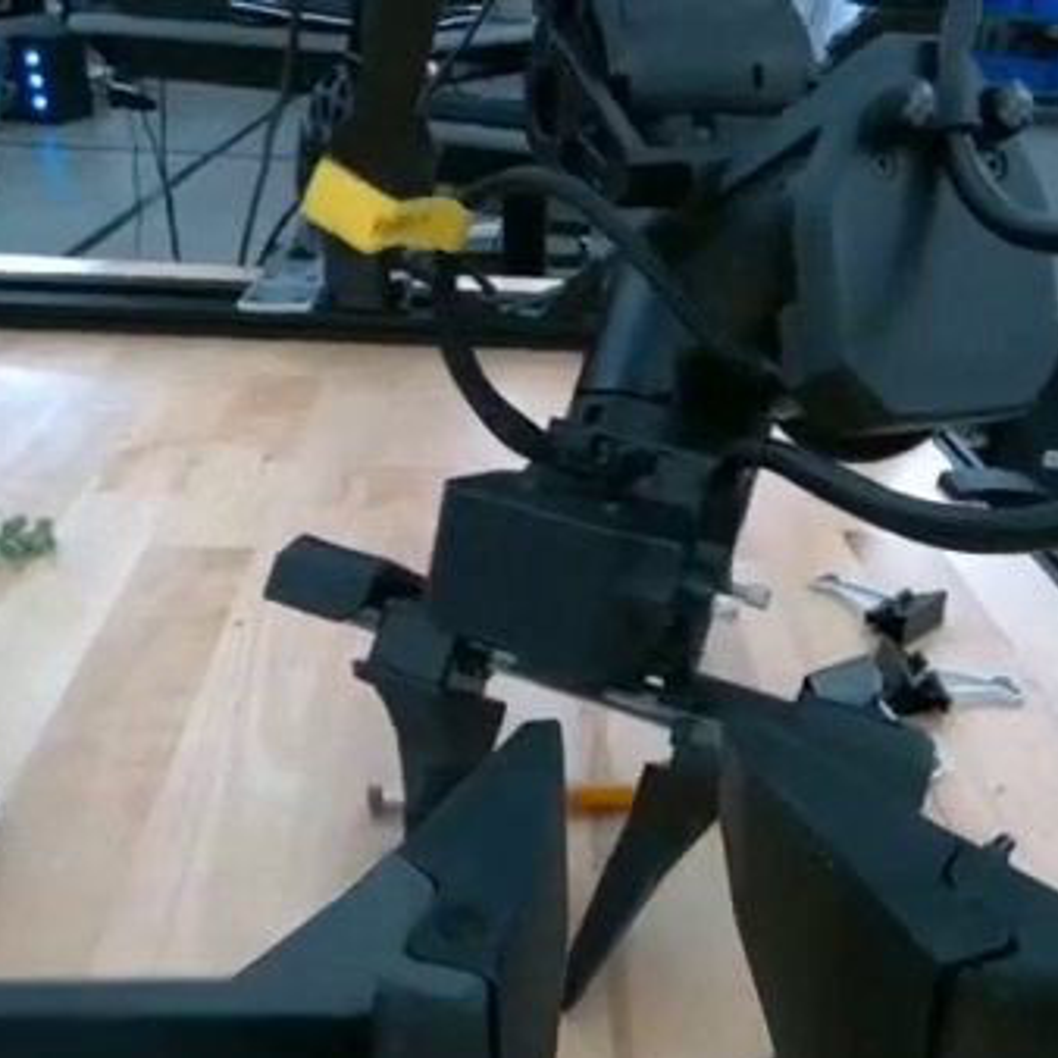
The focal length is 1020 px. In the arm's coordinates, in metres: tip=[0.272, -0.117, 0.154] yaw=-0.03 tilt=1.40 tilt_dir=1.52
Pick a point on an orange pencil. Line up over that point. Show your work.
Orange pencil: pixel (605, 796)
Going straight down, the gripper lands: below the image
Offset right in the image ~ 0.028 m
Offset up in the image ~ 0.169 m
Image right, in the arm's axes = (cos(yaw), sin(yaw)) = (cos(-0.03), sin(-0.03)) = (1.000, -0.030)
Image up, in the arm's axes = (-sin(yaw), cos(yaw)) = (0.030, 1.000)
Move = offset right * image right + offset up * image up = 0.028 * (1.000, -0.030) + 0.169 * (0.030, 1.000) = (0.033, 0.168) m
New position = tip + move = (0.272, -0.117) + (0.033, 0.168) = (0.305, 0.051) m
Distance to move = sqrt(0.033**2 + 0.168**2) = 0.171 m
Lined up before the move (within 0.02 m)? 0.171 >= 0.02, so no
